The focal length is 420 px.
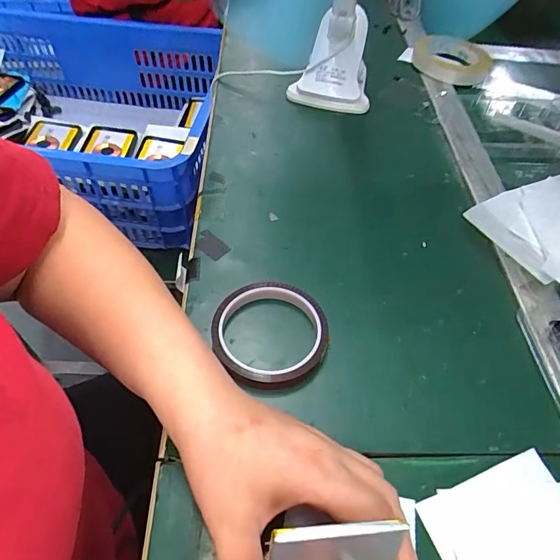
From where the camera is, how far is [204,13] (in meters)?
0.790

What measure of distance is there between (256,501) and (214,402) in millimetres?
56

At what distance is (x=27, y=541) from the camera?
183 mm

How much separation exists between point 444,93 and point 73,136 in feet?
1.879

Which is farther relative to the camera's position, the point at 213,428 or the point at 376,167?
the point at 376,167

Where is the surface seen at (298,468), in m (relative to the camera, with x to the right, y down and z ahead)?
(0.009, 0.096, 0.216)

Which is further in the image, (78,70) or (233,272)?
(78,70)

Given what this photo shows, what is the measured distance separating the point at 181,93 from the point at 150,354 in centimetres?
76.4

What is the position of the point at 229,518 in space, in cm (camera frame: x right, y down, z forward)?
(-2.6, 12.2, 21.5)

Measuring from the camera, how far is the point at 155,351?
26.4cm

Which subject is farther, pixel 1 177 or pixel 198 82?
pixel 198 82

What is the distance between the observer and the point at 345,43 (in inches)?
20.99

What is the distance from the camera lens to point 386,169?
19.00 inches

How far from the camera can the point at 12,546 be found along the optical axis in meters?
0.176

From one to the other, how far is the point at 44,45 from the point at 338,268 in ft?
2.726

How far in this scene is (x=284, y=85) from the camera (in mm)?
582

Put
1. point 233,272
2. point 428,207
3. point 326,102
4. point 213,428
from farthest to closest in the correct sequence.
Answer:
point 326,102 > point 428,207 > point 233,272 > point 213,428

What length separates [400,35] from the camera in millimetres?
706

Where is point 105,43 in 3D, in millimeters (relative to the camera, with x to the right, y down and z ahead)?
(-353, -479, 854)

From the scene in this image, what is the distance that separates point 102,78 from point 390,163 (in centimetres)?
72.8

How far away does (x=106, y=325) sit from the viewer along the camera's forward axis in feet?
0.898

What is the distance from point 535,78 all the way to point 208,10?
0.588 metres

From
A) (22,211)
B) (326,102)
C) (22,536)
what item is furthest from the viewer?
(326,102)
